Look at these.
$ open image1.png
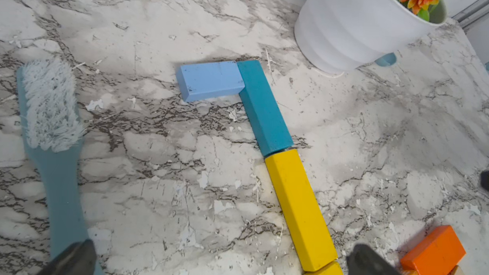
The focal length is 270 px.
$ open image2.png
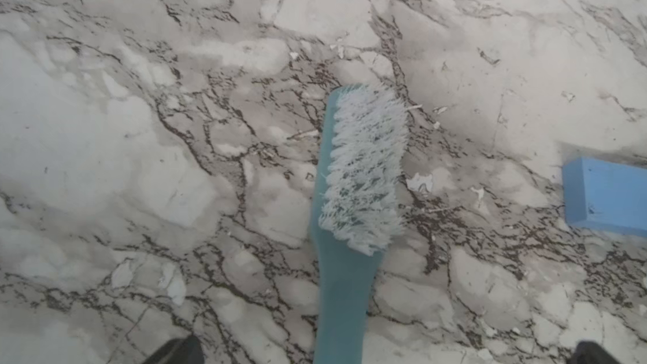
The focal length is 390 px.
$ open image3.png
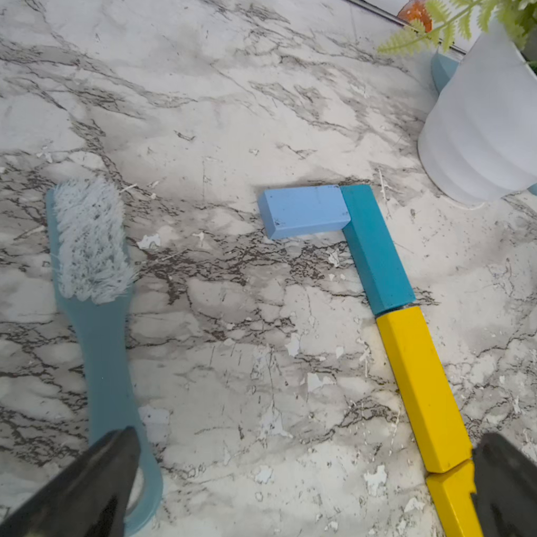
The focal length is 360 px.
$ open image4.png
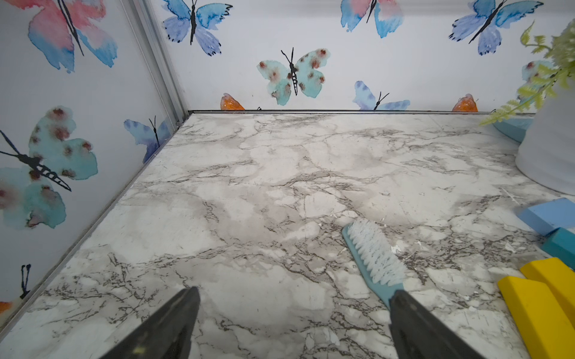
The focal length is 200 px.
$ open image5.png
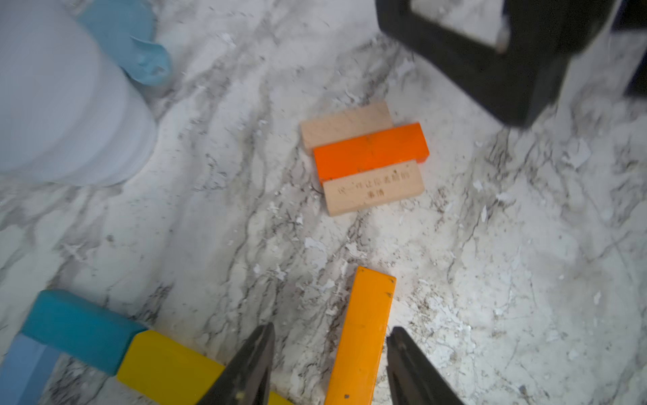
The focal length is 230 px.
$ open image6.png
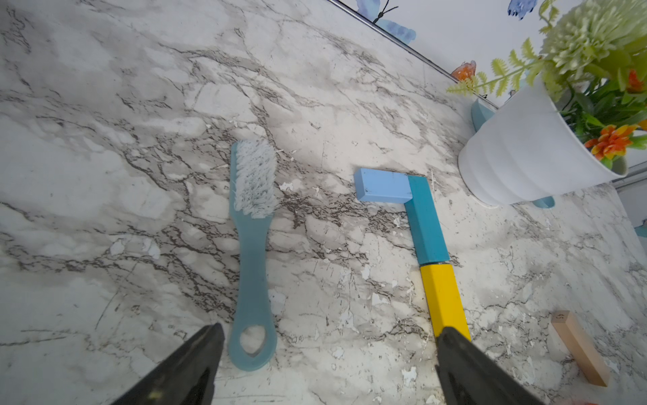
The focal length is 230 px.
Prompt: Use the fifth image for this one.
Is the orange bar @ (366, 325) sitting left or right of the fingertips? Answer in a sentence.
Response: Relative to the gripper, the orange bar @ (366, 325) is on the right.

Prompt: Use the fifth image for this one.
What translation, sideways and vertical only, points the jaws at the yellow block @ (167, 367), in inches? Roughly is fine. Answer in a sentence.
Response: The end effector points straight at the yellow block @ (167, 367) after shifting 4 in left and 3 in down.

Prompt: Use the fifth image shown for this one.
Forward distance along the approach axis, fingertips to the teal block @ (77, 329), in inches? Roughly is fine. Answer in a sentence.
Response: The forward offset of the teal block @ (77, 329) from the gripper's fingertips along the tool axis is 2 in.

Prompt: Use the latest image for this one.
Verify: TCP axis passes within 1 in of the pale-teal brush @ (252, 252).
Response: No

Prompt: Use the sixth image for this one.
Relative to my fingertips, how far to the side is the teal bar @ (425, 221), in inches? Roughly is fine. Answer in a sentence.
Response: I need to move sideways to line up with the teal bar @ (425, 221), and the move is 4 in right.

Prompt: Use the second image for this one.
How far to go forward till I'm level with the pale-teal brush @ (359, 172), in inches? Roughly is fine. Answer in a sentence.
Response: Along where the gripper points, the separation between its tips and the pale-teal brush @ (359, 172) is 3 in.

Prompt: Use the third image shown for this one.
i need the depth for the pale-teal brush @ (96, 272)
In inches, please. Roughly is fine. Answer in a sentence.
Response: The camera's distance to the pale-teal brush @ (96, 272) comes out to 7 in.

